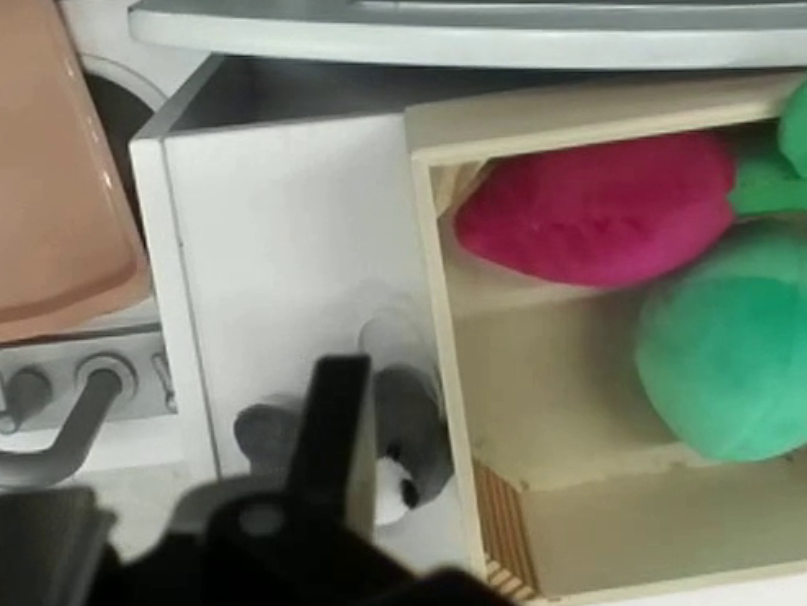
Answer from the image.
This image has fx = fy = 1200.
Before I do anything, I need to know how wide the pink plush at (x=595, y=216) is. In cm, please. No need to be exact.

4

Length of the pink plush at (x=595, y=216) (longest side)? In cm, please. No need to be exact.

7

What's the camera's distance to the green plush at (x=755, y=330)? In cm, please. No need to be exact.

31

